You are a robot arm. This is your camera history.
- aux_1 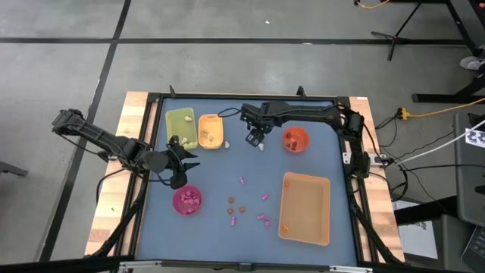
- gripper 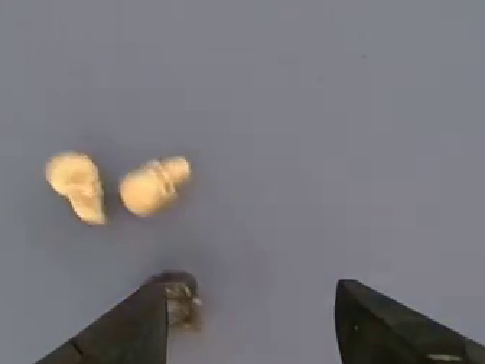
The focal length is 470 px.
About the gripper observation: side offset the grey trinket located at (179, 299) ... left: 19 mm
